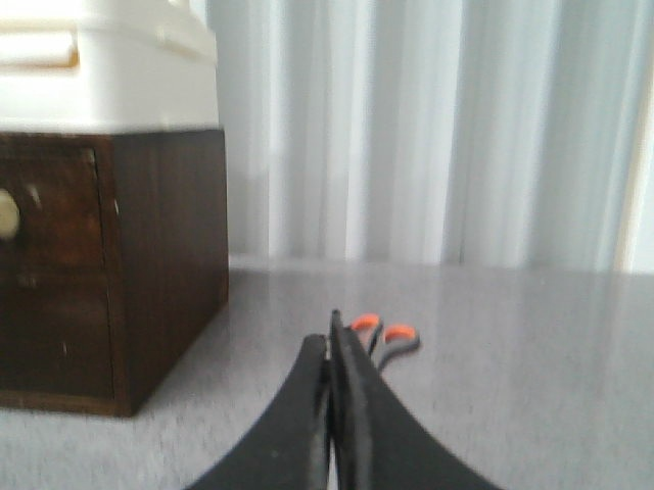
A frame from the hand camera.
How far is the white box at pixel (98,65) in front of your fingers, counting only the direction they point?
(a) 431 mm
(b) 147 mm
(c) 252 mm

c

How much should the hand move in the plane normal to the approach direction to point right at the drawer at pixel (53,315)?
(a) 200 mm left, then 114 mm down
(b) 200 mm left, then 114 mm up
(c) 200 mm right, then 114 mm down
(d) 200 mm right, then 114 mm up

a

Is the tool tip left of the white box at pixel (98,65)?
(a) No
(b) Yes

a

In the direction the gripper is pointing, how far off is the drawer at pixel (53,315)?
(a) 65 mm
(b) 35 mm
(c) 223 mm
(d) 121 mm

c

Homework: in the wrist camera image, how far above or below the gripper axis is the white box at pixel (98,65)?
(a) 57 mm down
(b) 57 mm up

b

